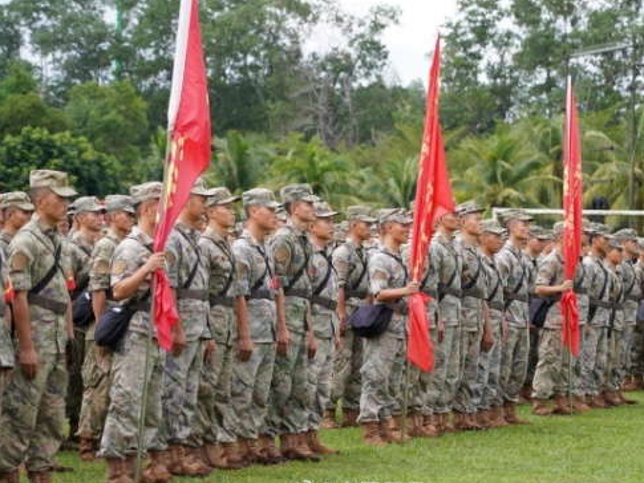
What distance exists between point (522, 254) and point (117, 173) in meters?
30.1

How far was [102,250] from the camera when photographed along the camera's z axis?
429 inches

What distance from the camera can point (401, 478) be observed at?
1062 cm

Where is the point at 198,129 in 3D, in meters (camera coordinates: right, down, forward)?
(-0.78, -0.71, 9.88)

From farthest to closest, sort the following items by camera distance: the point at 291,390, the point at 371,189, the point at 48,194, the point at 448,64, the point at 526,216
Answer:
1. the point at 448,64
2. the point at 371,189
3. the point at 526,216
4. the point at 291,390
5. the point at 48,194

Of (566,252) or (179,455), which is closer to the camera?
(179,455)

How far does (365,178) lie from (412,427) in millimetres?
33409

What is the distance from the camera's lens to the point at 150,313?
9522mm

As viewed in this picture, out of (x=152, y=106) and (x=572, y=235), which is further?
(x=152, y=106)

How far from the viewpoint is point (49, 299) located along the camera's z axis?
9629mm

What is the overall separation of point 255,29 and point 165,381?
5908cm

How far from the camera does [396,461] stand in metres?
11.7

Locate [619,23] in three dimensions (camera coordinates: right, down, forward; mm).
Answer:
(12501, -9182, 65401)

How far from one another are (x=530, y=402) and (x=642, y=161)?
36.0 meters

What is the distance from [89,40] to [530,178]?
1260 inches

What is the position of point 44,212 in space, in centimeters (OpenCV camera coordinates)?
(-170, -18, 962)

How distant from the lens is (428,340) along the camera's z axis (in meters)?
12.7

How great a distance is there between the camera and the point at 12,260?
9427 millimetres

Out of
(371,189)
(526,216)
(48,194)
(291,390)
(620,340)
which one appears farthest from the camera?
(371,189)

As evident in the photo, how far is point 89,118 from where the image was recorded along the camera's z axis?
5856 centimetres

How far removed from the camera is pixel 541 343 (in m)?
16.4

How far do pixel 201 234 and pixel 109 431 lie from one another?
184 cm

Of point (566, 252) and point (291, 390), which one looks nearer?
point (291, 390)
